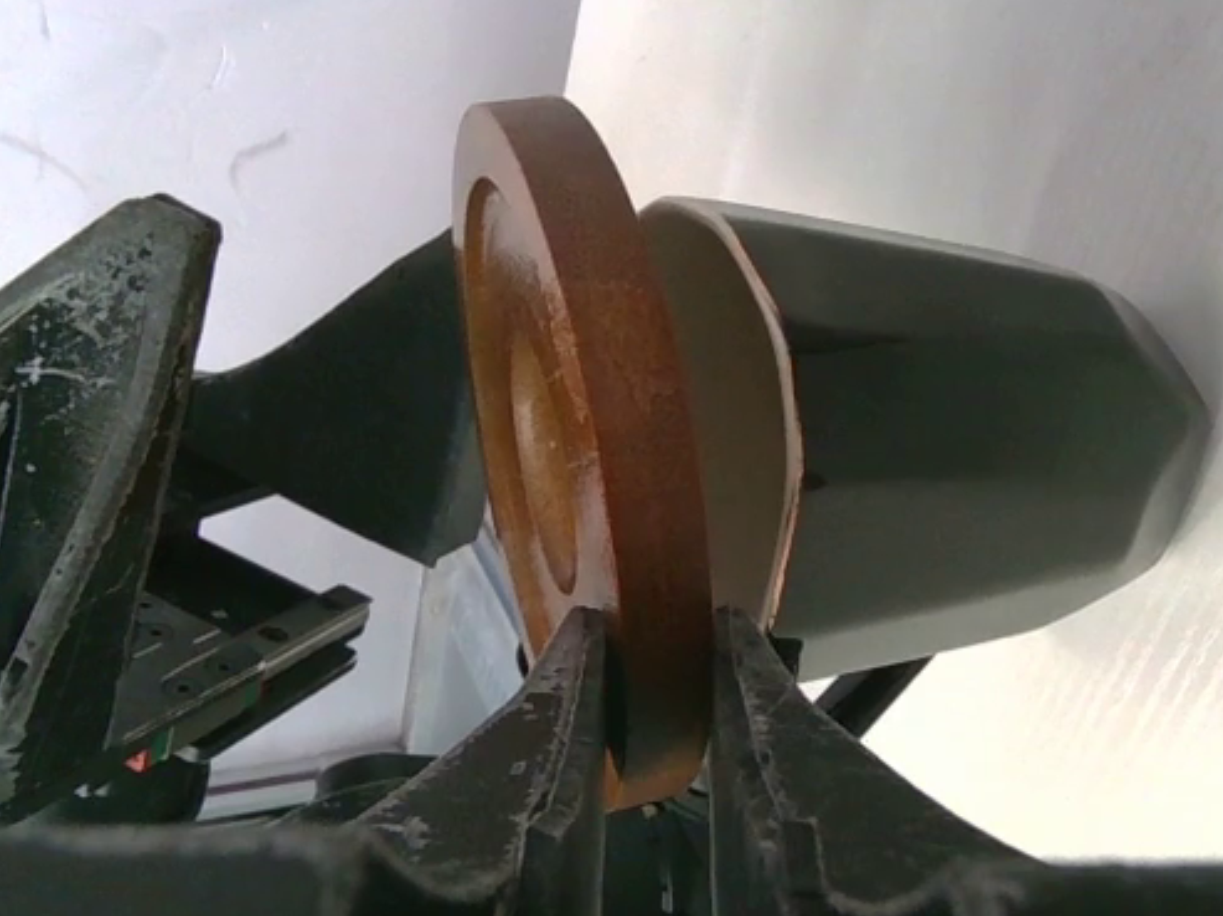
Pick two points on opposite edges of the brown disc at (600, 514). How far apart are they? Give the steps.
Real span ~ 9.0 cm
Endpoints: (535, 101), (646, 800)
Span in pixels = sqrt((646 - 535)**2 + (800 - 101)**2) = 708 px
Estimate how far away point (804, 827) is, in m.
0.076
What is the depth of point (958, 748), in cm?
27.7
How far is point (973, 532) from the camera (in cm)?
16.9
